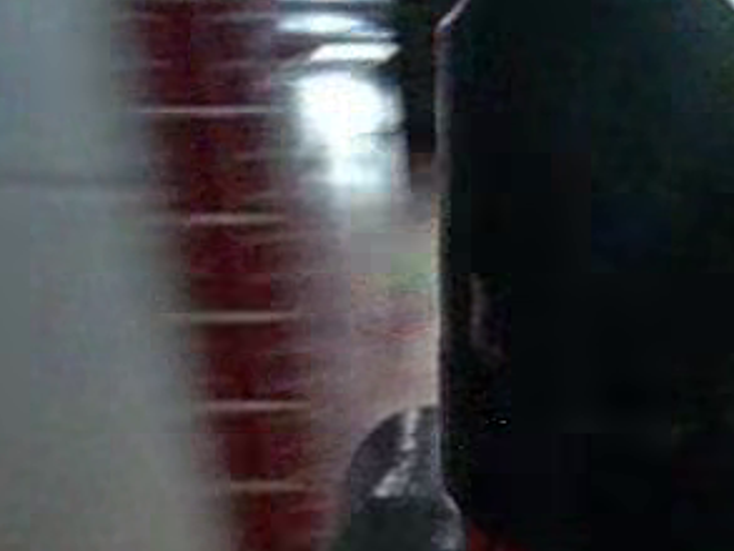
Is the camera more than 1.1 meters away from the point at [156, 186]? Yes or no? No
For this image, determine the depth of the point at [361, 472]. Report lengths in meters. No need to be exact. 0.08
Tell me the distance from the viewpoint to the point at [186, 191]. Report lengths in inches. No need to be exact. 23
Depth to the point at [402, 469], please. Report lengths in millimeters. 72
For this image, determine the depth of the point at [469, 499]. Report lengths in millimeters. 62
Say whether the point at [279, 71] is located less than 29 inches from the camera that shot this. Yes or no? Yes
